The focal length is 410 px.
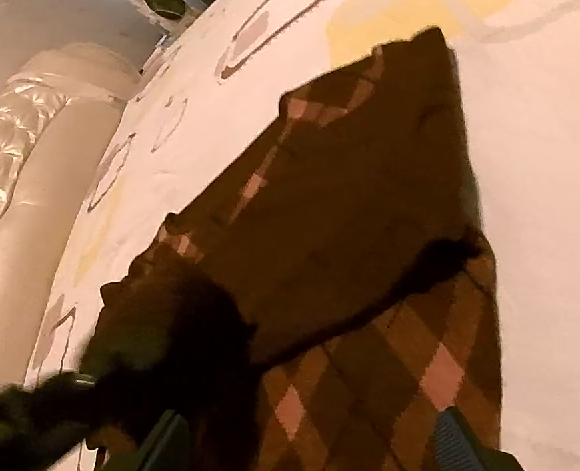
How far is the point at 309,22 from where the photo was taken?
0.448m

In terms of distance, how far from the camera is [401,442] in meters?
0.132

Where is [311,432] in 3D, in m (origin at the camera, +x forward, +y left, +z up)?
(0.166, -0.009, -0.086)

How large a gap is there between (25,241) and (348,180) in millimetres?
1194

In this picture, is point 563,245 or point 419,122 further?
point 419,122

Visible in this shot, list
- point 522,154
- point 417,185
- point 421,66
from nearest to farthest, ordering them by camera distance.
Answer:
point 522,154, point 417,185, point 421,66

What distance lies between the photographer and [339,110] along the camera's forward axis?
277 millimetres

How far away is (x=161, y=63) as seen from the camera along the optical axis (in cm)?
150.1

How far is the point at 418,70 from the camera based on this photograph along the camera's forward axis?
0.737 ft

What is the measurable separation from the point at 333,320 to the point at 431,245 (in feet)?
0.190

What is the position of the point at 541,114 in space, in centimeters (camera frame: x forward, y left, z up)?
(16.0, -11.4, 6.2)

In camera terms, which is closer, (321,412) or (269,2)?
(321,412)

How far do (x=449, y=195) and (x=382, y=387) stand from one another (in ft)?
0.280

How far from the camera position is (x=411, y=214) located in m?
0.177

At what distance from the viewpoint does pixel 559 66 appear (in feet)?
0.531

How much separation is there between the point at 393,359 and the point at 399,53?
0.197 m

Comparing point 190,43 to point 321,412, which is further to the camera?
point 190,43

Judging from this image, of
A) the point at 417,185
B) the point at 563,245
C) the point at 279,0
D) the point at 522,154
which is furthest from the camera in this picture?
the point at 279,0

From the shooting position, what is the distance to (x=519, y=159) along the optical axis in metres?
0.159

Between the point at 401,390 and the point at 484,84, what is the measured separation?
0.165 metres

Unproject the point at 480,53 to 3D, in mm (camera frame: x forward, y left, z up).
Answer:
(209, -109, 114)

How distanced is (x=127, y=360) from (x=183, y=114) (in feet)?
1.970

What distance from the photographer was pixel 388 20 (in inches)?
12.21
